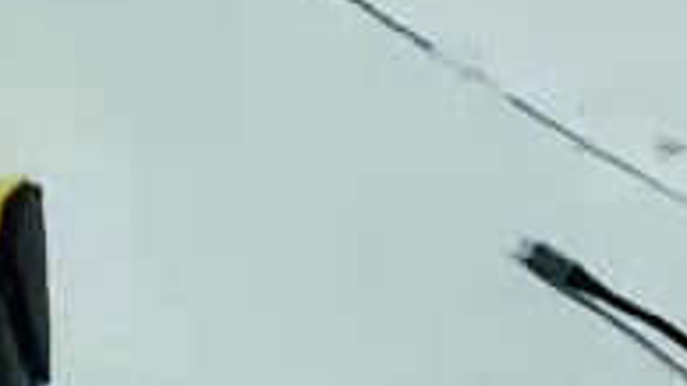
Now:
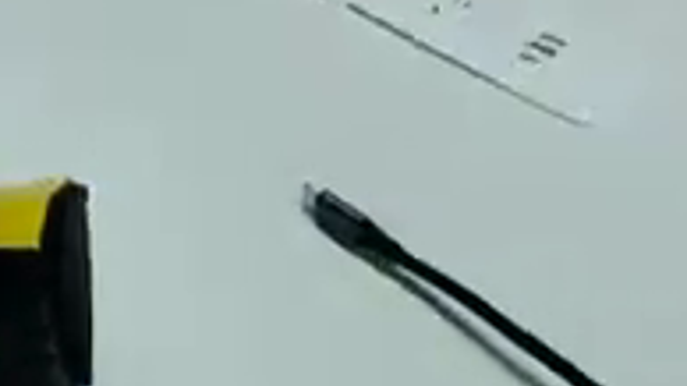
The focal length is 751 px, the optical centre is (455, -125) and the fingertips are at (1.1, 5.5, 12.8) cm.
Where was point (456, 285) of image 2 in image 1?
[651, 316]
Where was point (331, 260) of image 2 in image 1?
[532, 296]
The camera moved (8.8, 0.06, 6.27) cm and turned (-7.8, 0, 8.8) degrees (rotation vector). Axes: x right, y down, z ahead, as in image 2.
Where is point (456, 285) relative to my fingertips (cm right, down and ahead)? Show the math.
In image 1: (651, 316)
Lens distortion: too large to triangulate
Depth: about 18.1 cm
Right of the camera: about 0.0 cm
Down from the camera: about 11.1 cm
Offset = (right, down, depth) - fingertips = (0.0, 11.1, 18.1) - (1.1, 5.5, 12.8) = (-1.1, 5.6, 5.3) cm
Between the fingers? no
